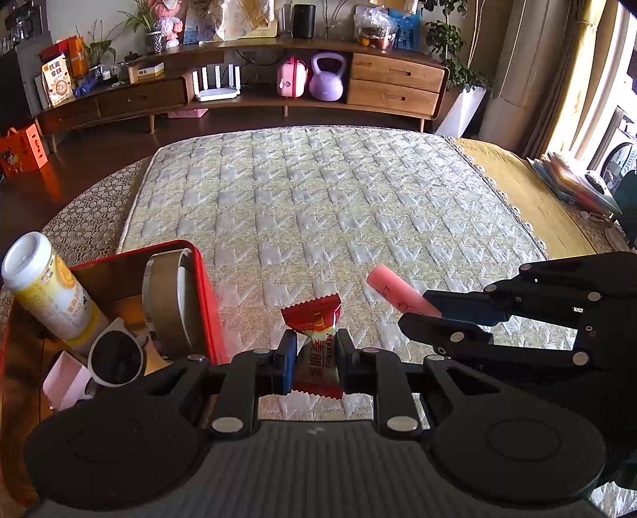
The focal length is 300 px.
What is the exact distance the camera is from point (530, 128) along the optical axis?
4.215 feet

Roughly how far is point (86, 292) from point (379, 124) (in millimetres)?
1654

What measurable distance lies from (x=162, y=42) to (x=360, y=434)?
72.65 inches

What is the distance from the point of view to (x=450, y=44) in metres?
1.17

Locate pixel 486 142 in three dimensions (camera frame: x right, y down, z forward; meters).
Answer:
(0.357, -0.256, 0.511)

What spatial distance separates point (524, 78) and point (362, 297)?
175.2cm

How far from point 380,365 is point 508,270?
0.936 feet

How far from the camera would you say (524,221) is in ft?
1.17

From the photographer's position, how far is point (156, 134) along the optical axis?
140.9 cm

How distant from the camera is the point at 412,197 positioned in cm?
35.8

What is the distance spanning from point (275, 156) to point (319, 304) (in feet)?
0.96

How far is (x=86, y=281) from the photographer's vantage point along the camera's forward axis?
19.0cm

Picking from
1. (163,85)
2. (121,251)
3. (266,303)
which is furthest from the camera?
(163,85)

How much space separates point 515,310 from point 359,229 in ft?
0.65

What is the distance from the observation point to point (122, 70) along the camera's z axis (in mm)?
1099

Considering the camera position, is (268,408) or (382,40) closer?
(268,408)

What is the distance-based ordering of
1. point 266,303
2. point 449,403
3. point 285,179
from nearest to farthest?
point 449,403 → point 266,303 → point 285,179

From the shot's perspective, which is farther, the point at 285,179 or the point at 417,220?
the point at 285,179

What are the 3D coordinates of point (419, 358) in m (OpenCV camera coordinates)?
(0.084, 0.074, 0.222)

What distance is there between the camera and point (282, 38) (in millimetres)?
1238

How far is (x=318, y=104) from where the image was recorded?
1.37 m

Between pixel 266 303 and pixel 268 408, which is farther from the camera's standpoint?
pixel 266 303

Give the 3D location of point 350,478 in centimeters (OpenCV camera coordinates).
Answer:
(0.6, 3.9, 4.5)
